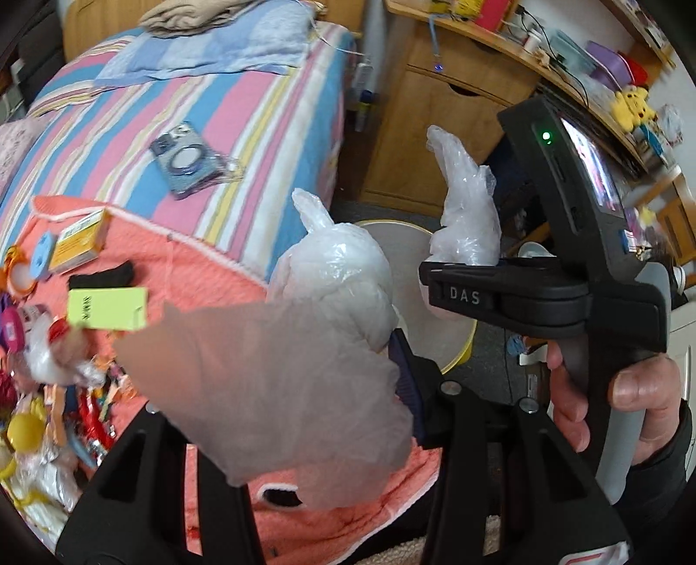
distance camera the spot at pixel (494,422)
I need it in cm.
around 6.6 cm
need distance the spot at pixel (132,277) to the spot at pixel (494,422)
I need it in cm.
around 32.9 cm
Looking at this photo, what's the depth of the spot at pixel (132,277)? I need it in cm.
around 22.8 cm
Figure out whether the spot at pixel (482,155) or the spot at pixel (139,301) is nearer the camera.
the spot at pixel (139,301)
